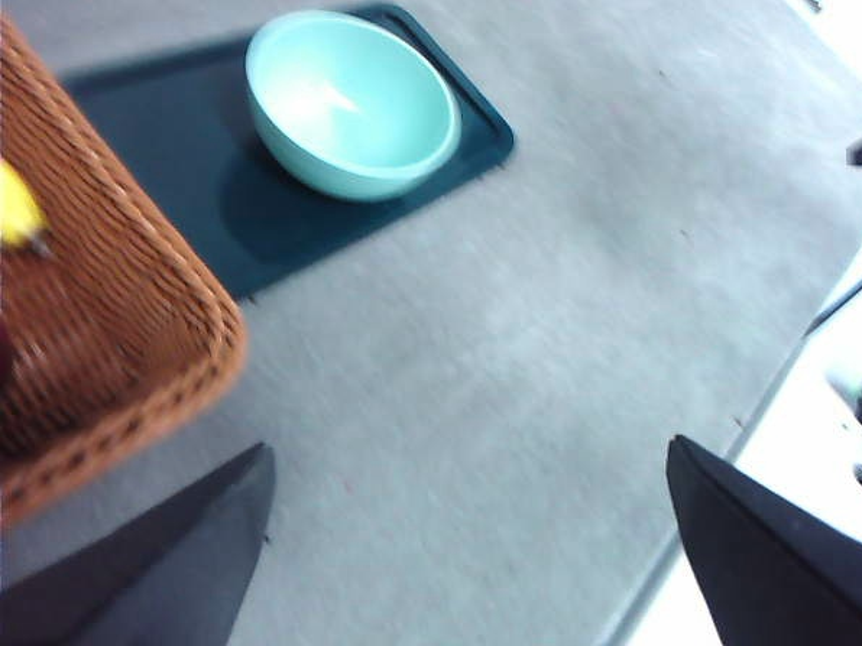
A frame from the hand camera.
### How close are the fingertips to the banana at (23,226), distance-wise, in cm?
roughly 24.9 cm

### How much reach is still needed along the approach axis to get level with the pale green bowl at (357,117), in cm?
About 34.5 cm.

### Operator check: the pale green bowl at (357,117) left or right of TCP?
Should be left.

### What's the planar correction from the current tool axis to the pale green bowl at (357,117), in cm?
Move the gripper 7.8 cm to the left and 3.2 cm up.

